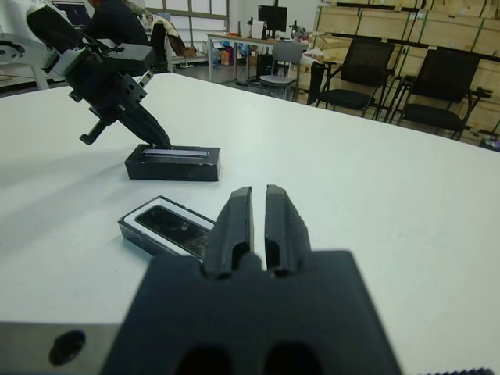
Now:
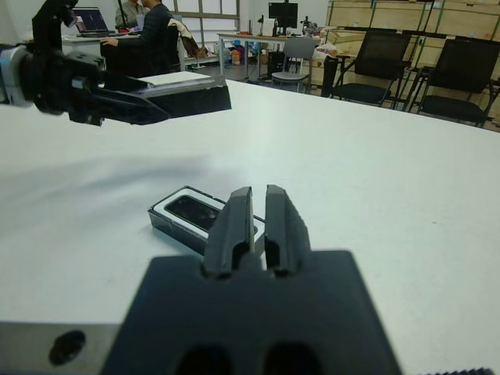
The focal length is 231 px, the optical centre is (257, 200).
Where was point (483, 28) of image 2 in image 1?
[463, 39]
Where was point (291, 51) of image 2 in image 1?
[279, 55]
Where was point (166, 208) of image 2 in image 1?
[136, 219]
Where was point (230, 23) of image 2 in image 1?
[219, 24]
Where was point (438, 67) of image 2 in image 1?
[420, 76]
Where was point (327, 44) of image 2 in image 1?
[315, 49]
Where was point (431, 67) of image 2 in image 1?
[413, 76]
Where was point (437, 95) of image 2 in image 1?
[418, 104]
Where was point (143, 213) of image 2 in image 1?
[114, 223]
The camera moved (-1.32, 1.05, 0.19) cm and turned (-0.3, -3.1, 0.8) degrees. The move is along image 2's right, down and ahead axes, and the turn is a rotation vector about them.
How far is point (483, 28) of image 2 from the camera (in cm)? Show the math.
Match in image 1: (463, 39)
Lens distortion: too large to triangulate
Depth by eye ≈ 180.2 cm
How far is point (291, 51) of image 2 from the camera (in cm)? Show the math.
Match in image 1: (279, 55)
Lens distortion: small
With the camera's turn undone = (279, 55) rotated by (0.3, 3.1, -0.8) degrees = (290, 52)
Disparity in x = 290 − 291 = -1 px, too small to triangulate
Depth by eye ≈ 279.2 cm
